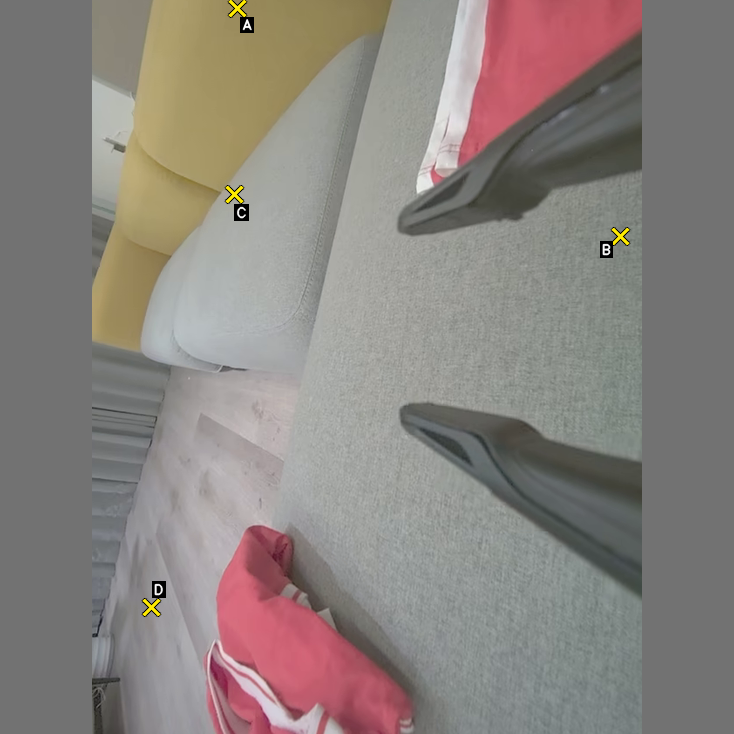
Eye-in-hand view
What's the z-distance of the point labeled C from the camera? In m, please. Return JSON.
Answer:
{"answer_m": 1.06}
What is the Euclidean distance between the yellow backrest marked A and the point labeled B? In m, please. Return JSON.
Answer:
{"answer_m": 0.90}
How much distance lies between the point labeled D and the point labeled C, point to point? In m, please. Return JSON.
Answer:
{"answer_m": 2.09}
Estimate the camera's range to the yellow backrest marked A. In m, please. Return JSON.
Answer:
{"answer_m": 0.72}
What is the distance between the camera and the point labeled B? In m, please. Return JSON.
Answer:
{"answer_m": 0.18}
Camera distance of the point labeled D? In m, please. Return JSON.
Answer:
{"answer_m": 2.20}
